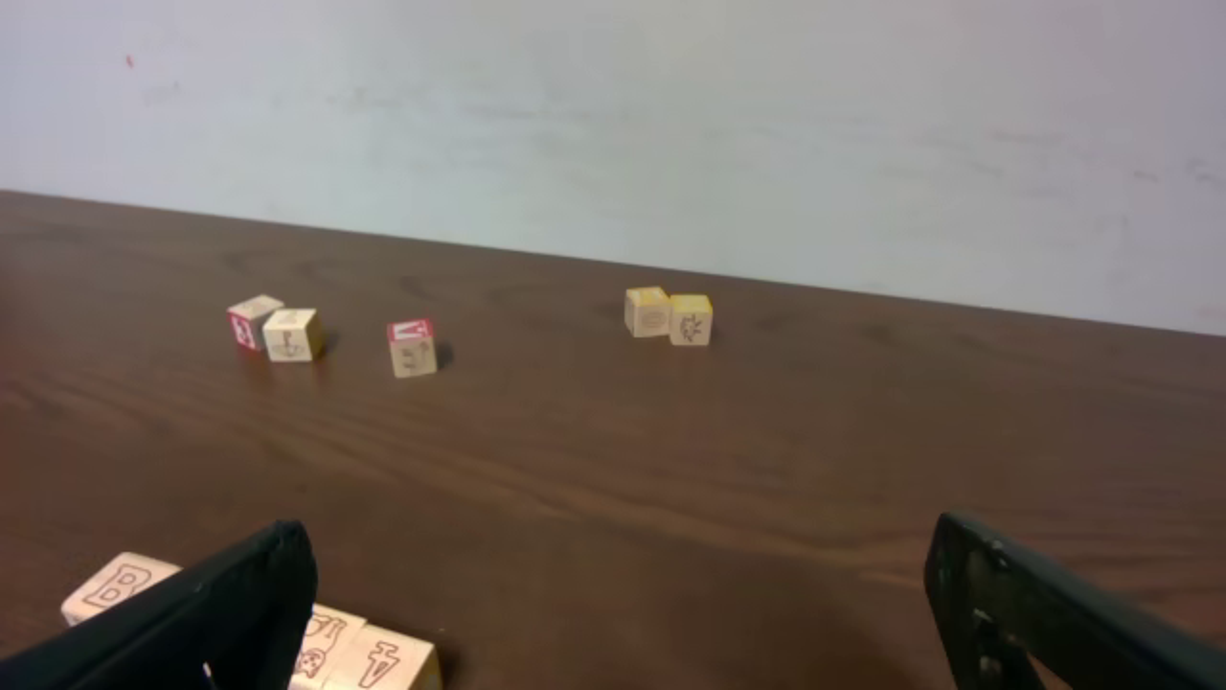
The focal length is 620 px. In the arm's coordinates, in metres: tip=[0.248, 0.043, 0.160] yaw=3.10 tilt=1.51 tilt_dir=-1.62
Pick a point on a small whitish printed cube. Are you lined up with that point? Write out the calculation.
Small whitish printed cube: pixel (389, 662)
Going straight down, the gripper lands: below the picture
Offset right in the picture: about -0.079 m
Offset up in the picture: about 0.075 m
Picture right, in the arm's axes = (cos(yaw), sin(yaw)) = (cos(3.10), sin(3.10)) = (-0.999, 0.042)
Picture up, in the arm's axes = (-sin(yaw), cos(yaw)) = (-0.042, -0.999)
Move = offset right * picture right + offset up * picture up = -0.079 * (-0.999, 0.042) + 0.075 * (-0.042, -0.999) = (0.076, -0.078) m
Target = tip + move = (0.248, 0.043) + (0.076, -0.078) = (0.324, -0.035) m
Length of the move = sqrt(0.076^2 + (-0.078)^2) = 0.109 m
Lined up (within 0.02 m)? 0.109 >= 0.02, so no
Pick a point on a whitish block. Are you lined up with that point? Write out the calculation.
Whitish block: pixel (334, 625)
Going straight down, the gripper lands: below the picture
Offset right in the picture: about -0.105 m
Offset up in the picture: about 0.090 m
Picture right, in the arm's axes = (cos(yaw), sin(yaw)) = (cos(3.10), sin(3.10)) = (-0.999, 0.042)
Picture up, in the arm's axes = (-sin(yaw), cos(yaw)) = (-0.042, -0.999)
Move = offset right * picture right + offset up * picture up = -0.105 * (-0.999, 0.042) + 0.090 * (-0.042, -0.999) = (0.101, -0.094) m
Target = tip + move = (0.248, 0.043) + (0.101, -0.094) = (0.349, -0.051) m
Length of the move = sqrt(0.101^2 + (-0.094)^2) = 0.138 m
Lined up (within 0.02 m)? 0.138 >= 0.02, so no
